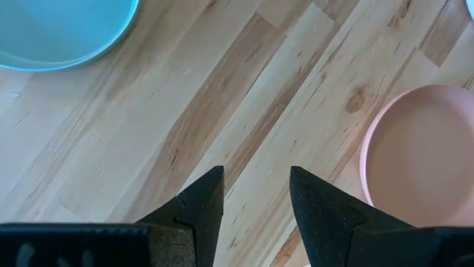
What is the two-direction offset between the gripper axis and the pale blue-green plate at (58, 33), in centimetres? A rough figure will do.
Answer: To line the gripper up with the pale blue-green plate at (58, 33) in its own frame, it should move 18 cm left and 7 cm up.
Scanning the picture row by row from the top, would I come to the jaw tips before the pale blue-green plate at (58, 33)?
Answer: No.
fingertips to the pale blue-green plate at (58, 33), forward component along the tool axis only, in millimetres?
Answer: Moving straight along its axis, the tool tip reaches the level of the pale blue-green plate at (58, 33) after 149 mm.
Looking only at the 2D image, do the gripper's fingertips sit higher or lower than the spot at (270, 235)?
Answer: In the 2D image, the gripper's fingertips appear higher than the spot at (270, 235).
